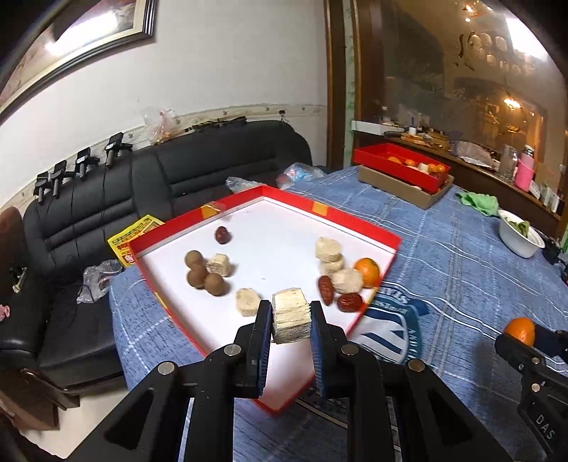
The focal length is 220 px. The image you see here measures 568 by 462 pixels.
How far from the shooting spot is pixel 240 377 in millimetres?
68

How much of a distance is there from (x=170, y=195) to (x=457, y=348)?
1144 millimetres

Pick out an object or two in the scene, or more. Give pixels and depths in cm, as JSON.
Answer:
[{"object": "pale cake block", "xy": [290, 316], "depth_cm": 10.2}, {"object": "black sofa", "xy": [212, 160], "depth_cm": 102.0}]

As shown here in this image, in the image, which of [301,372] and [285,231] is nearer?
[301,372]

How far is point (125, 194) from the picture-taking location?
819mm

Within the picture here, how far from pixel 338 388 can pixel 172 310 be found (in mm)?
185

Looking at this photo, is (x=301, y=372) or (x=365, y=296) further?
(x=365, y=296)

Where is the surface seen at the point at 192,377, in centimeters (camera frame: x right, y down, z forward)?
(-3.5, 4.7, 6.7)

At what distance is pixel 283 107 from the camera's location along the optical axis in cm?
128.7

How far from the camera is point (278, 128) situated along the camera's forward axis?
1162mm

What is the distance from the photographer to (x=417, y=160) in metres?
0.56

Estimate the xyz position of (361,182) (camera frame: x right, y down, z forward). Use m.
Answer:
(0.195, -0.180, 0.520)

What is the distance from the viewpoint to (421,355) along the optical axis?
0.16m

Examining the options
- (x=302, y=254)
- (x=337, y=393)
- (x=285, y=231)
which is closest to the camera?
(x=337, y=393)

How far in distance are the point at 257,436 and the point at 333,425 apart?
0.06 m

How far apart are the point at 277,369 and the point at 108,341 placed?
0.73 m

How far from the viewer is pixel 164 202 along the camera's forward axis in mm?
929

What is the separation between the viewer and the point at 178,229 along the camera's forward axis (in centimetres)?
28.8
